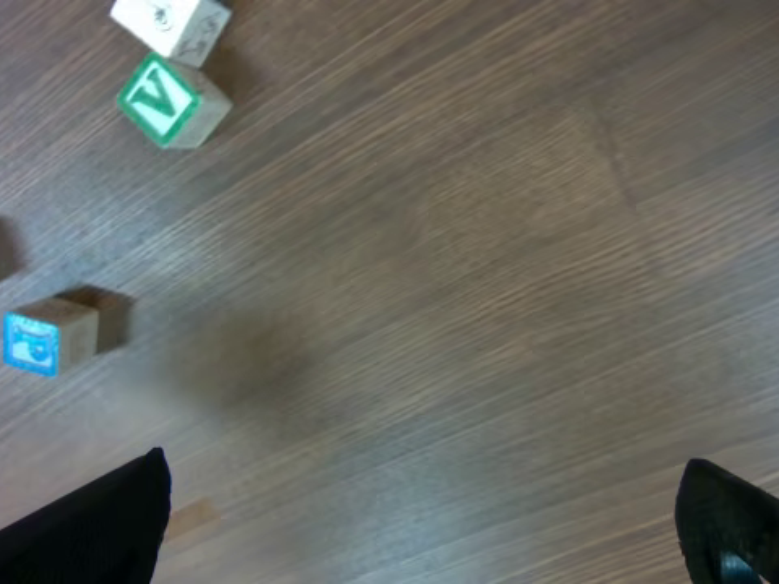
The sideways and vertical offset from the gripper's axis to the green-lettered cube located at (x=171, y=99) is 109mm left and 53mm up.
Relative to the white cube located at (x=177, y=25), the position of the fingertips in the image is lower.
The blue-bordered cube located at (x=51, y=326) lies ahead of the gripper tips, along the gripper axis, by 155mm.
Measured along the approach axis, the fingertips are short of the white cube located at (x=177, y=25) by 169mm.
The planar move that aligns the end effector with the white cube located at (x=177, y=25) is 103mm left and 81mm up.
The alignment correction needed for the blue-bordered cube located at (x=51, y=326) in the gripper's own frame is 186mm left and 53mm down.
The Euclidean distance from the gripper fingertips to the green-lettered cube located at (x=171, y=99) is 204mm.
